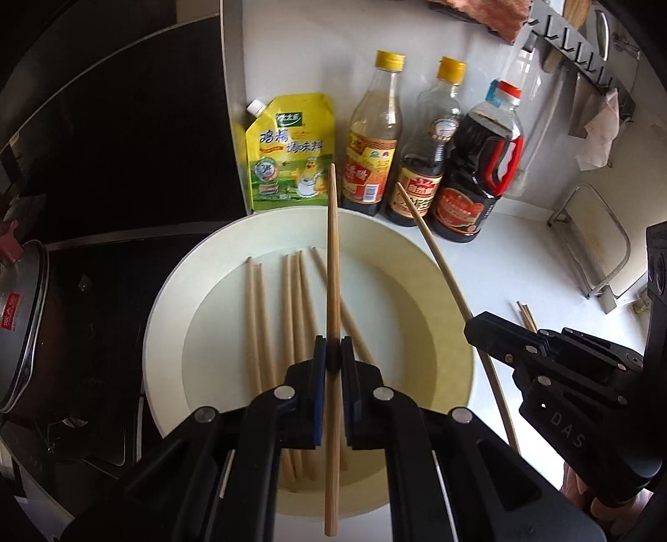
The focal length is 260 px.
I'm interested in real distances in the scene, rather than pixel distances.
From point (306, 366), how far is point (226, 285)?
20.4cm

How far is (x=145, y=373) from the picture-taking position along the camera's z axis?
0.502 ft

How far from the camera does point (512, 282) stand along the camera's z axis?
1.126 ft

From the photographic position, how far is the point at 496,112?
0.740 feet

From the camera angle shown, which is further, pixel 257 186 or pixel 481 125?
pixel 257 186

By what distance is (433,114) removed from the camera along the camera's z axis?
23.4 centimetres

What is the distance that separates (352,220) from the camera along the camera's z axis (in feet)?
0.90

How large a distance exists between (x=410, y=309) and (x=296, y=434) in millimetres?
229

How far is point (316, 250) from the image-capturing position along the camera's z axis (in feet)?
0.99

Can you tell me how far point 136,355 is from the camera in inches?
9.04

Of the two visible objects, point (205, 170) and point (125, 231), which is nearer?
point (205, 170)

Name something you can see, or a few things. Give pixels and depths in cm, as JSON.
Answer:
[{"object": "cream bowl", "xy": [430, 267], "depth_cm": 24.5}, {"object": "yellow seasoning pouch", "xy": [290, 150], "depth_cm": 32.4}, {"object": "single chopstick", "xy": [332, 259], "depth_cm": 14.9}]

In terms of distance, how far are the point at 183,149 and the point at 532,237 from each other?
63.7cm

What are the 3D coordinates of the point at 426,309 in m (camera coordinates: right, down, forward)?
(0.102, 0.032, 0.264)

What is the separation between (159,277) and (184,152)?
0.17 metres

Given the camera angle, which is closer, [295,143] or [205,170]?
[205,170]

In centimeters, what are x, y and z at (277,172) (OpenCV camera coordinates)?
(-7.9, -15.2, 33.5)

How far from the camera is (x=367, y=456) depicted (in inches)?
7.29
